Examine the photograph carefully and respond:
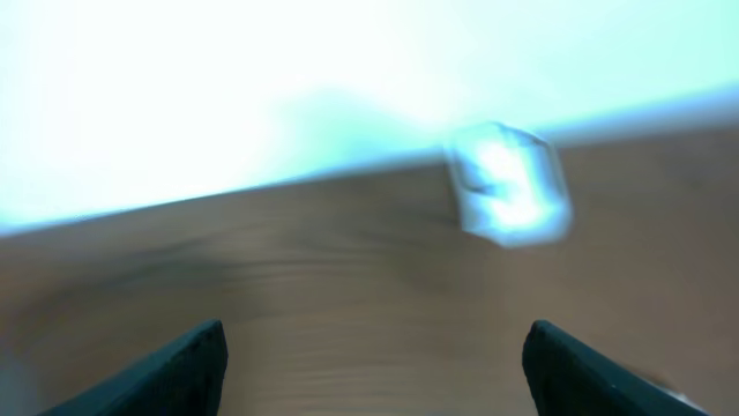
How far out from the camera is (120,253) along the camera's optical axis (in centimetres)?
55.0

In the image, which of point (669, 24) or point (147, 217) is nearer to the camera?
point (669, 24)

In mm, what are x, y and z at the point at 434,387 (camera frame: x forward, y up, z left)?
(412, -197, -69)

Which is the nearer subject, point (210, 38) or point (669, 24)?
point (210, 38)

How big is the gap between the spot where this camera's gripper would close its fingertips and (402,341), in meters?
0.37

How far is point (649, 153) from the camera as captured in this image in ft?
1.75

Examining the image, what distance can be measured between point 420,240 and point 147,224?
41.7cm

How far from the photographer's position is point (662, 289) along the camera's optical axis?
437 millimetres

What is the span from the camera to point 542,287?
455mm

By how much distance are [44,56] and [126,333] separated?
33.6 cm

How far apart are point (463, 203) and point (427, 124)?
4.84 inches

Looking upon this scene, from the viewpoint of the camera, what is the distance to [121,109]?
43.4cm

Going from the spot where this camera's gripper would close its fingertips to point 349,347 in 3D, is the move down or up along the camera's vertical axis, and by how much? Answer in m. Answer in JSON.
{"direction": "down", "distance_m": 0.131}

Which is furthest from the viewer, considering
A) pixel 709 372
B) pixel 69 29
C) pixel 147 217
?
pixel 147 217

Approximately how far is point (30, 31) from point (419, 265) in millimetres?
472

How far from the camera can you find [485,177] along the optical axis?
458 millimetres

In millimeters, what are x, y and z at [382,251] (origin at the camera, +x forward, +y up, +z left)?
(503, -57, -14)

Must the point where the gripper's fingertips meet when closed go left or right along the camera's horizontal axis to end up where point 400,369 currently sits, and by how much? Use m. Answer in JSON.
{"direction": "right", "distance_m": 0.033}

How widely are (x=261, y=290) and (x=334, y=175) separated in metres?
0.20

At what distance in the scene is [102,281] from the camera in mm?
530

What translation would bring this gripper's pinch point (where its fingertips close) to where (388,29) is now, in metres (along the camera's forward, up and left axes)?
(0.300, 0.224, -0.018)

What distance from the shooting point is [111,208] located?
0.58 m

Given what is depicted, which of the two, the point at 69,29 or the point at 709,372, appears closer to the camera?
the point at 69,29

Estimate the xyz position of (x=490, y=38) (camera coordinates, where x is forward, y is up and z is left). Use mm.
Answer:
(420, 192, -133)

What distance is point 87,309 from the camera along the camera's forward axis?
51.1 centimetres

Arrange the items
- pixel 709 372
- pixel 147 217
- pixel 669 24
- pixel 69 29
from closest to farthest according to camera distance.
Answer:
pixel 69 29 < pixel 709 372 < pixel 669 24 < pixel 147 217

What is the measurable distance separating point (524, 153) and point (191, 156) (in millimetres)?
440
